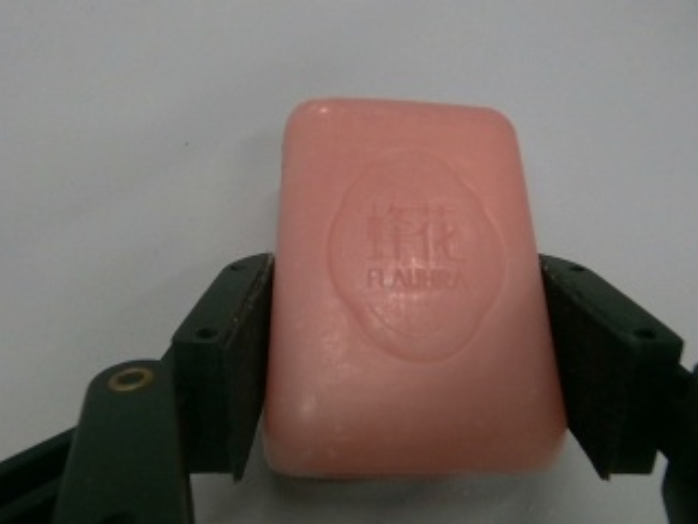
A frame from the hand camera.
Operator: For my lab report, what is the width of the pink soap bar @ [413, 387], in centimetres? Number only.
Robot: 4.8
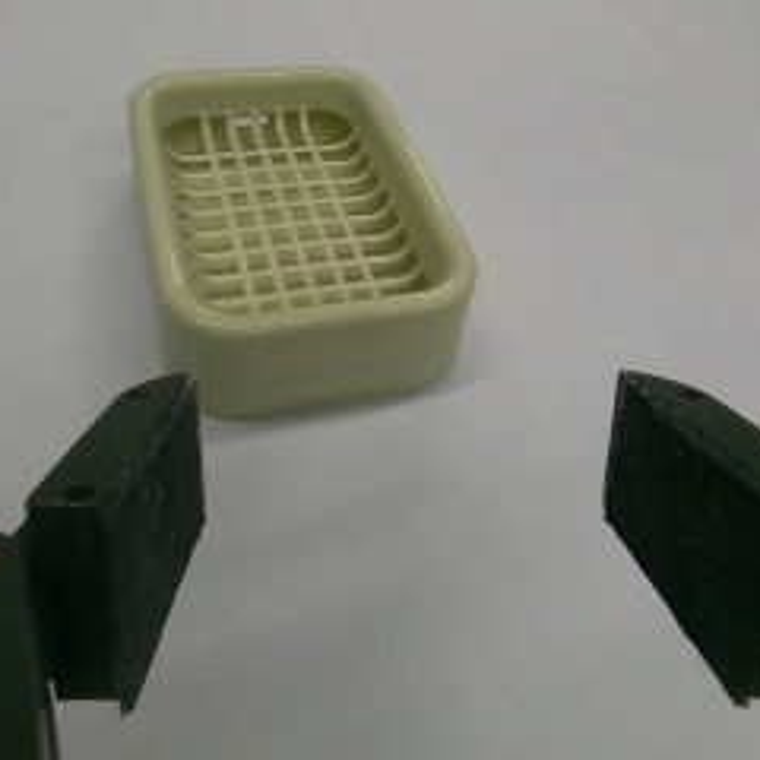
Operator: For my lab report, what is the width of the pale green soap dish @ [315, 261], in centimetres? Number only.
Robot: 8.3
